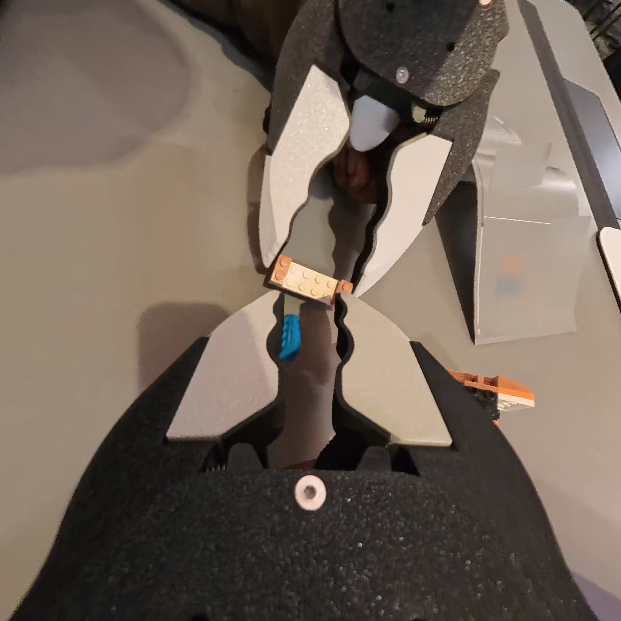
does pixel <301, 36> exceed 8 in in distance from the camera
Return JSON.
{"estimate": false}
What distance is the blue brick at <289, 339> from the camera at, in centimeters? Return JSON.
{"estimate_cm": 15.0}
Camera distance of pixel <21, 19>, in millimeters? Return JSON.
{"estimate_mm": 168}
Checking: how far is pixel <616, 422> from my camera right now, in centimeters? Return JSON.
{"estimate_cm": 22.7}
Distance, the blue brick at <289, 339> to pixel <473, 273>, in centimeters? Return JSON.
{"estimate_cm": 17.8}
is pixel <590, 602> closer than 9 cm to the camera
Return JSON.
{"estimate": false}
